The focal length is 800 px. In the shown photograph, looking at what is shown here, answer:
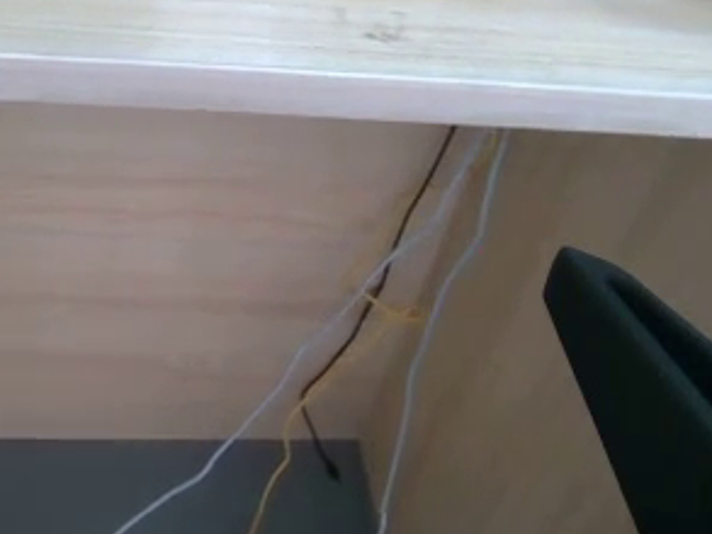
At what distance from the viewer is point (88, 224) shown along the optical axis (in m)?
0.932

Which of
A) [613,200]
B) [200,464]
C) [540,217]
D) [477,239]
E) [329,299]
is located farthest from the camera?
[200,464]

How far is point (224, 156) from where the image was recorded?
0.912m

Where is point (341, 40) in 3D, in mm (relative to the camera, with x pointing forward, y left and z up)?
(319, 7, 86)

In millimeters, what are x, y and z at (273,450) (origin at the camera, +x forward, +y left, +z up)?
(1299, 133, -294)

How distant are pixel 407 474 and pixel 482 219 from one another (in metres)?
0.394

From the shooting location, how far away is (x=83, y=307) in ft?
3.365

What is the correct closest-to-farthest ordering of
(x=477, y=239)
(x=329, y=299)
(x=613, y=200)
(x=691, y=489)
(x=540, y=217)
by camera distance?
1. (x=691, y=489)
2. (x=613, y=200)
3. (x=540, y=217)
4. (x=477, y=239)
5. (x=329, y=299)

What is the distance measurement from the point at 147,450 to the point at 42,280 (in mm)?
387

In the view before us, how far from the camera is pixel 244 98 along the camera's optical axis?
0.292 meters

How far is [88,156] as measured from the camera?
870 millimetres

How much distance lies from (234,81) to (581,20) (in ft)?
0.537

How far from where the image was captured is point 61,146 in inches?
33.54

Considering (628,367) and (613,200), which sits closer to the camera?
(628,367)

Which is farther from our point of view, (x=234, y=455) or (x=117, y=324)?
(x=234, y=455)

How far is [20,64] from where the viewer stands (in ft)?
0.872

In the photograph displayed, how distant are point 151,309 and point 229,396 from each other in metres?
0.230

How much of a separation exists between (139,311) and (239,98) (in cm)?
80.6

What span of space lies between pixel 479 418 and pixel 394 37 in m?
0.713

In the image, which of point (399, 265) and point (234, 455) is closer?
point (399, 265)

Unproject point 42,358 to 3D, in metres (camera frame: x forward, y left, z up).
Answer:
(1.074, 0.432, -0.127)

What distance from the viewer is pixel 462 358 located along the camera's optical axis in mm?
1016

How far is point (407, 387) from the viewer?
1173mm
